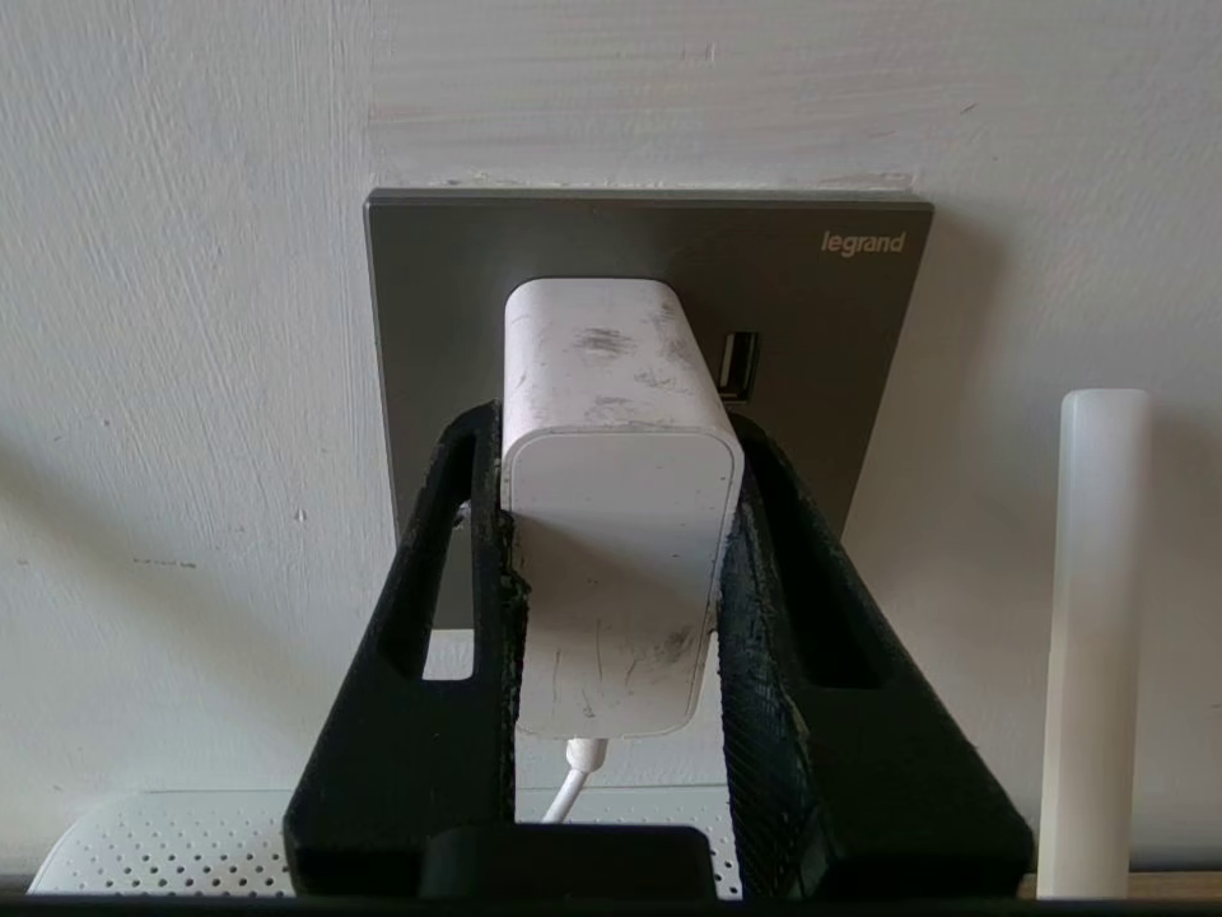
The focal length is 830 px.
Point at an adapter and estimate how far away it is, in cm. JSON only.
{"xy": [614, 510], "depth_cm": 10.4}
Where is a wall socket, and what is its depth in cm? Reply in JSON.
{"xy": [825, 307], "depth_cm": 13.8}
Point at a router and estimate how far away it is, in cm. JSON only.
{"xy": [150, 847], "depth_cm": 19.5}
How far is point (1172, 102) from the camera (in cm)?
13.1
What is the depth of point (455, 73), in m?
0.123
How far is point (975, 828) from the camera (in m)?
0.067
